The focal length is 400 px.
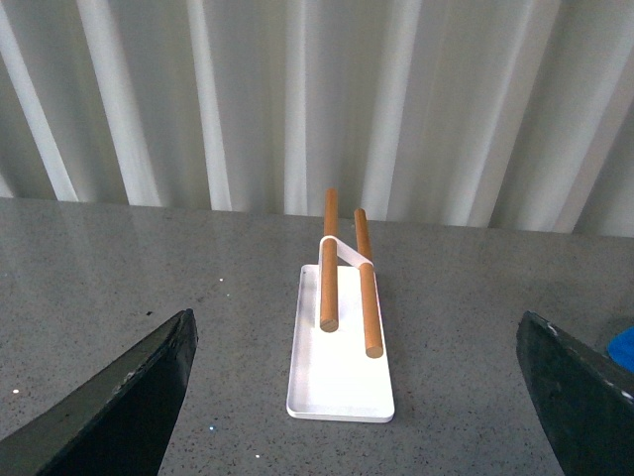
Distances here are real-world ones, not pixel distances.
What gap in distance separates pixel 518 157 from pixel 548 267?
7.71 inches

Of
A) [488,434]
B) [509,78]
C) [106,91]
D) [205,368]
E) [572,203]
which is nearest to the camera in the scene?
[488,434]

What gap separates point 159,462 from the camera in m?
0.084

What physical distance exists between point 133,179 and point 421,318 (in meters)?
0.571

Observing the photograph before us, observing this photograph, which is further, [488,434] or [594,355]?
[488,434]

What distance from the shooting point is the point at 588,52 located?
0.572 meters

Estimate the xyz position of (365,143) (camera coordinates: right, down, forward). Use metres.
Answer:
(0.084, -0.175, 0.686)

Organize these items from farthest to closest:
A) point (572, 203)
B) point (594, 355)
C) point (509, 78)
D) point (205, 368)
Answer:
point (572, 203)
point (509, 78)
point (205, 368)
point (594, 355)

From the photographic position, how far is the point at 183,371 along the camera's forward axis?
93 millimetres

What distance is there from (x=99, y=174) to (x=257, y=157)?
0.322 metres

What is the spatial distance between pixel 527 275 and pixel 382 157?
0.301 meters

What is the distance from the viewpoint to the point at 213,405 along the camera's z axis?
39.6 centimetres

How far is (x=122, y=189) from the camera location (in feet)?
2.563

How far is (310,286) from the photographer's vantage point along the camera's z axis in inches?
22.33

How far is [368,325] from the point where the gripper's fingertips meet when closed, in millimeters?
253

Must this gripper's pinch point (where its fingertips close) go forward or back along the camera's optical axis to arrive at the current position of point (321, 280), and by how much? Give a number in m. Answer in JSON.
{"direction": "forward", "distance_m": 0.256}

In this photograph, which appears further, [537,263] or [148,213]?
[148,213]

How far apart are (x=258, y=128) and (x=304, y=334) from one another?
384 millimetres

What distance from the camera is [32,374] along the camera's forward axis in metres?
0.421

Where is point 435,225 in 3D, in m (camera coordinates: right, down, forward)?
(0.226, -0.036, 0.752)

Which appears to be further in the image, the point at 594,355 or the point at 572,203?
the point at 572,203

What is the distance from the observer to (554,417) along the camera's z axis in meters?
0.087

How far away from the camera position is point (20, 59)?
60.4 centimetres

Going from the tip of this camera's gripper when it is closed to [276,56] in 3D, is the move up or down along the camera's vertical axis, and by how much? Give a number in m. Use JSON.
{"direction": "up", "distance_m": 0.314}

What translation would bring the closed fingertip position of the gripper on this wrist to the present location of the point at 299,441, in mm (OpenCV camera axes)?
(-25, 163, 266)

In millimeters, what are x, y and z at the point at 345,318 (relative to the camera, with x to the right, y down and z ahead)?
(37, 96, 513)

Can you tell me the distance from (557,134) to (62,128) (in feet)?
2.762
